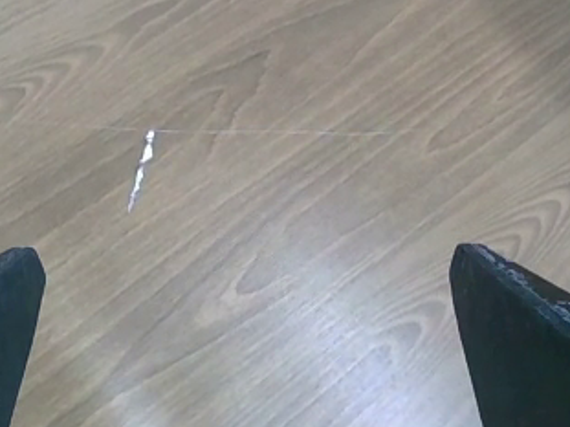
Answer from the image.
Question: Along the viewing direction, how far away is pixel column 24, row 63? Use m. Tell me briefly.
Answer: The distance between the lens and pixel column 24, row 63 is 0.400 m.

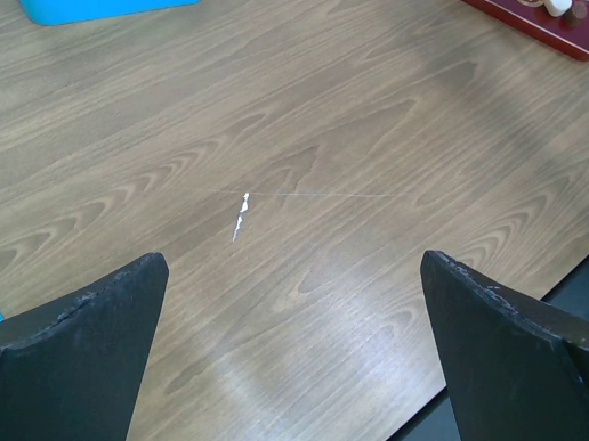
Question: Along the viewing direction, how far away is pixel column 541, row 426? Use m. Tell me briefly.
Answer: The distance between the lens and pixel column 541, row 426 is 0.079 m.

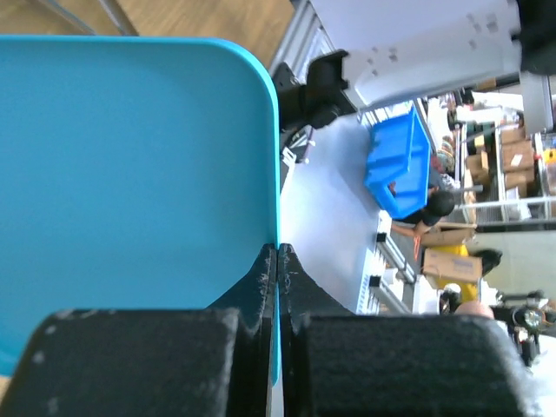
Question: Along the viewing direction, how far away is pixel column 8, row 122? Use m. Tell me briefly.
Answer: The distance between the lens and pixel column 8, row 122 is 0.120 m.

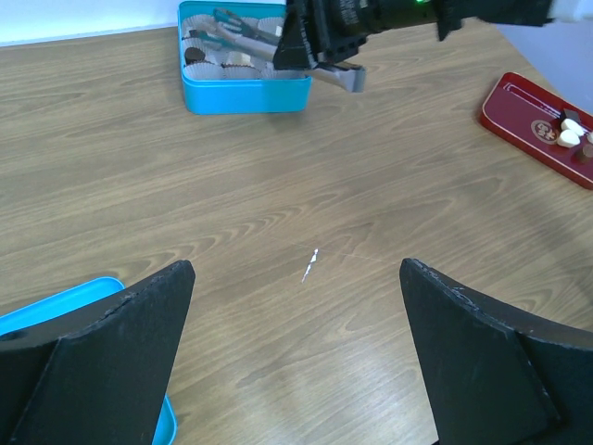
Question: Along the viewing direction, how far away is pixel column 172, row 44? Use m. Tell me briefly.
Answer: The distance between the lens and pixel column 172, row 44 is 0.585 m.

